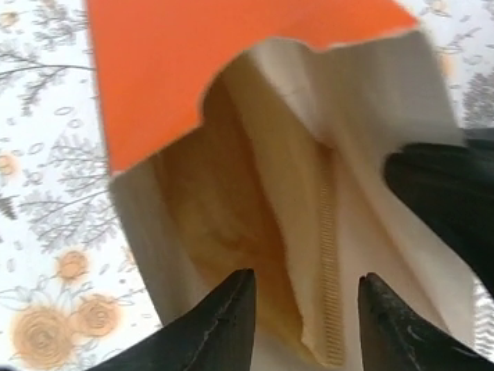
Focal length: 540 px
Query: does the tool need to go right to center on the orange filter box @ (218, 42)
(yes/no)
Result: no
